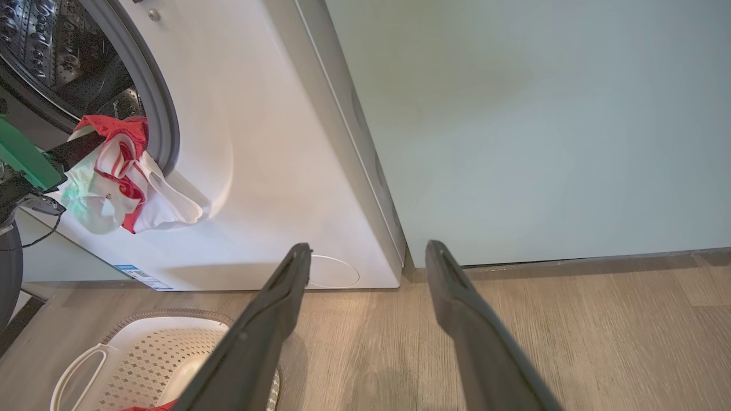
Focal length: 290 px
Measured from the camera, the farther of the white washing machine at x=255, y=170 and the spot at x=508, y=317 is the spot at x=508, y=317.
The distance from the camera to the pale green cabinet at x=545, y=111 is 0.214 metres.
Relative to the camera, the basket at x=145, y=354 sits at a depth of 0.473 metres.
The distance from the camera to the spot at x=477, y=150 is 0.248 metres.
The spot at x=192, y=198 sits 0.374 metres from the camera.
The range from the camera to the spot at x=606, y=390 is 0.329 metres.
